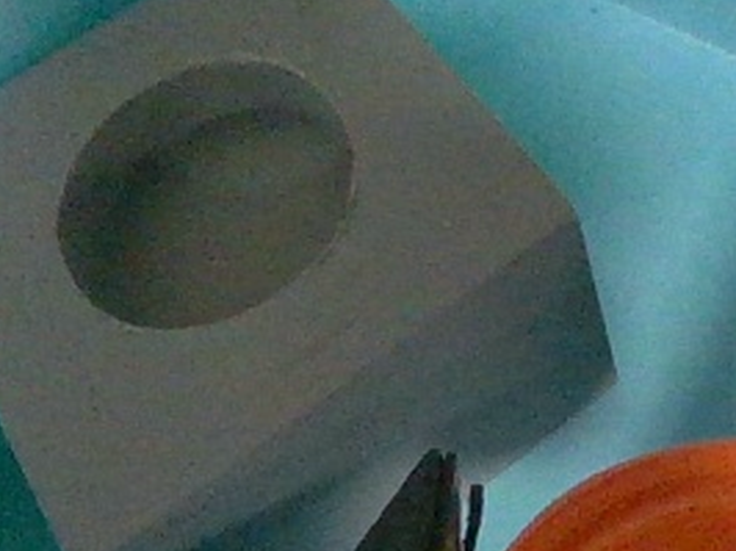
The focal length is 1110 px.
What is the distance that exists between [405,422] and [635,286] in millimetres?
88

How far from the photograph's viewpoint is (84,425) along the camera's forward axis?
0.560ft

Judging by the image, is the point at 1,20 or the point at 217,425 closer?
the point at 217,425

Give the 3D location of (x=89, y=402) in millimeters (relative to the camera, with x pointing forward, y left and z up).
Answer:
(172, 40, -18)

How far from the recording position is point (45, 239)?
0.614ft

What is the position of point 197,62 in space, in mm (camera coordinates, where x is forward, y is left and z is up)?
(199, 29, 37)

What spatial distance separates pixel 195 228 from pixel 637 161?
120mm

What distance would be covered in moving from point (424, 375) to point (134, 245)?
54mm

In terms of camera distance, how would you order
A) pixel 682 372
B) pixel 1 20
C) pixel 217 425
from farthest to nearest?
pixel 682 372, pixel 1 20, pixel 217 425

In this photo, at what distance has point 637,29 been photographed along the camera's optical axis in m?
0.28

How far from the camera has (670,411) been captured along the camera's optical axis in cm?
23.4

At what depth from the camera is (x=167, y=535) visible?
6.52 inches

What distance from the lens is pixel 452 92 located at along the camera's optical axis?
18.7 centimetres

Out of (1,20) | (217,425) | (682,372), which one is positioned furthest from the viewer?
(682,372)

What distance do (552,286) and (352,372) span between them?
38 mm

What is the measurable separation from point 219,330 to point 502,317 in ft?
0.15

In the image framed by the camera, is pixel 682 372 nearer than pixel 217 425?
No

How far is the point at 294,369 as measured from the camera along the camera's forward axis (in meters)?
0.17

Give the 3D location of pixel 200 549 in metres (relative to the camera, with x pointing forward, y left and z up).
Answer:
(0.174, 0.024, -0.041)

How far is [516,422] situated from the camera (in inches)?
8.57

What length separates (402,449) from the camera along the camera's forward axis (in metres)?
0.20

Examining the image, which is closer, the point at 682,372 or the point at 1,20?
the point at 1,20
